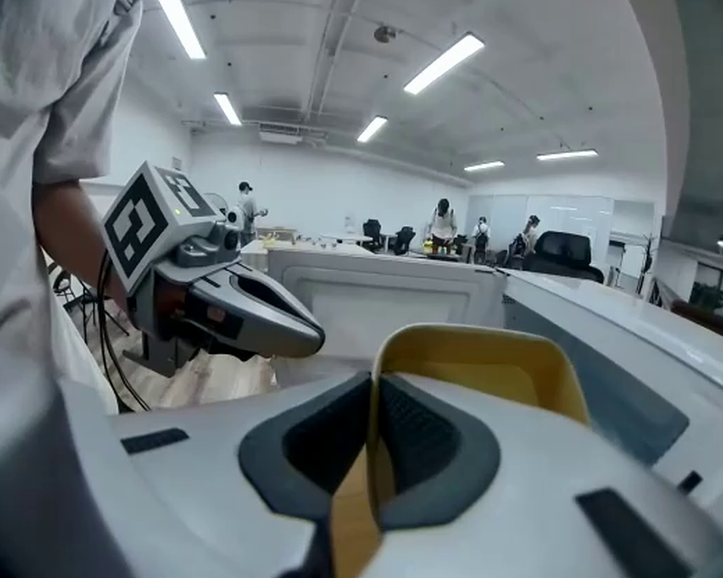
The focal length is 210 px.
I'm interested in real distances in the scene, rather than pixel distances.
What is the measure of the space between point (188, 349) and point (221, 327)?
2.14 inches

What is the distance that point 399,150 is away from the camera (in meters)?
4.778

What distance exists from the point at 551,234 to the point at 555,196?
437.3cm

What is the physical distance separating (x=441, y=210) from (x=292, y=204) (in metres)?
3.730

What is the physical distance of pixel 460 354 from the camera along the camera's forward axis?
134 millimetres

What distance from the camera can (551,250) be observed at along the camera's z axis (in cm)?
95.6

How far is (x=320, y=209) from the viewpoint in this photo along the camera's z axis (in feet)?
17.005

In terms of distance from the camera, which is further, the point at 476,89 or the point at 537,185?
the point at 537,185

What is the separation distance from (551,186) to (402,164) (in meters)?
3.786

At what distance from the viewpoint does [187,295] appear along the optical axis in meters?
0.118

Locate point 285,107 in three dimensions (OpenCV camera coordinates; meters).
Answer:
(-1.671, -3.764, 3.387)

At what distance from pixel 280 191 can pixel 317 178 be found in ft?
3.290

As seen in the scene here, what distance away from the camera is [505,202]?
4.555 meters

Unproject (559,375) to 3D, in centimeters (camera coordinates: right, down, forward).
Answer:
(15.8, 7.5, 12.3)

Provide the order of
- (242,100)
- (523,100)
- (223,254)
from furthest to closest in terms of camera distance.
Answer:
(242,100)
(523,100)
(223,254)

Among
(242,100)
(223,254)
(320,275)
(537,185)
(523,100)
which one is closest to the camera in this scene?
(223,254)

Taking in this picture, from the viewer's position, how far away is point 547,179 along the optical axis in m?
3.427

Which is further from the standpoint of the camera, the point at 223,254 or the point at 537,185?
the point at 537,185

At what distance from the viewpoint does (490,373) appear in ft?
0.448

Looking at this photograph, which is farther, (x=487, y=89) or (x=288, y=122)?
(x=288, y=122)

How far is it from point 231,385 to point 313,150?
17.488 ft

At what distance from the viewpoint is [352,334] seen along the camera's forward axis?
1.083ft

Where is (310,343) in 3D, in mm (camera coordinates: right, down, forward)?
(-38, 41, 154)
